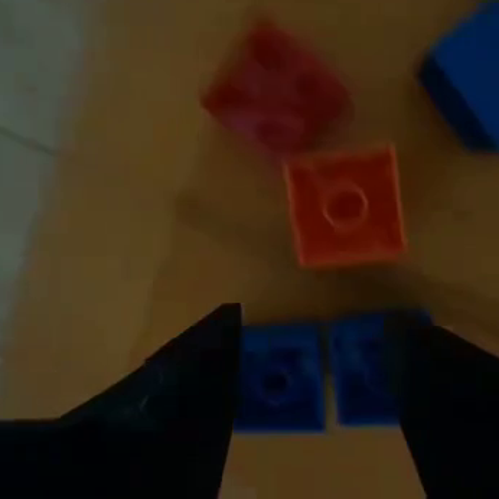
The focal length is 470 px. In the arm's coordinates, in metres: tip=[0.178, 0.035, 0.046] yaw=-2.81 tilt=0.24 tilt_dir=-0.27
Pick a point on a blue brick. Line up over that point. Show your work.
Blue brick: pixel (315, 372)
Going straight down, the gripper lands at: (334, 260)
Gap right in the image: about -0.003 m
Gap up in the image: about -0.032 m
Image right, in the arm's axes = (cos(yaw), sin(yaw)) = (cos(-2.81), sin(-2.81)) = (-0.946, -0.326)
Image up, in the arm's axes = (-sin(yaw), cos(yaw)) = (0.326, -0.946)
Move = gap right * image right + gap up * image up = -0.003 * (-0.946, -0.326) + (-0.032) * (0.326, -0.946) = (-0.008, 0.031) m
Goal = tip + move = (0.178, 0.035) + (-0.008, 0.031) = (0.170, 0.066) m
Length of the move = sqrt((-0.008)^2 + 0.031^2) = 0.032 m
Lined up before moving (within 0.02 m)? 0.032 >= 0.02, so no
